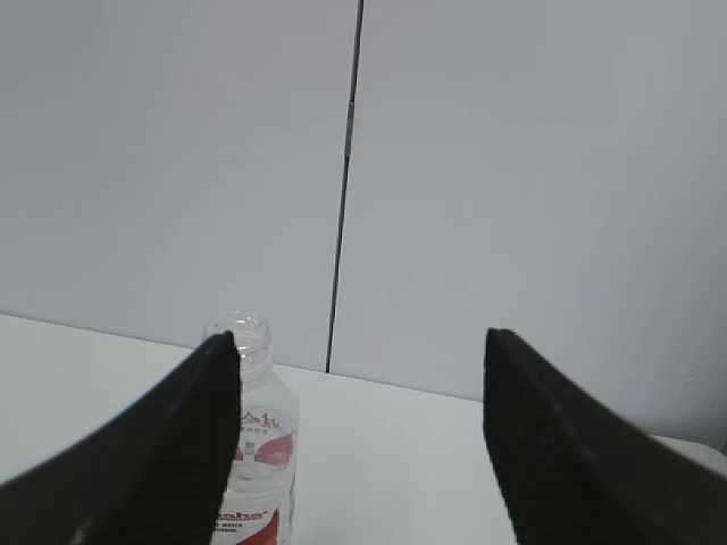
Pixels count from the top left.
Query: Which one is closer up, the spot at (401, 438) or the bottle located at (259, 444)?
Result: The bottle located at (259, 444)
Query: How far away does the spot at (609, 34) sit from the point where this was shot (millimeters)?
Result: Approx. 399 millimeters
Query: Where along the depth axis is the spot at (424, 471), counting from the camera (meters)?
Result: Approx. 0.468 meters
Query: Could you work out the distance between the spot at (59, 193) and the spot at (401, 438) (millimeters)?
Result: Approx. 384 millimeters
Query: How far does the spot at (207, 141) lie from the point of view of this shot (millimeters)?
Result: Approx. 474 millimeters
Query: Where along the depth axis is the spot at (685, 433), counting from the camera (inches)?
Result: Approx. 21.4 inches
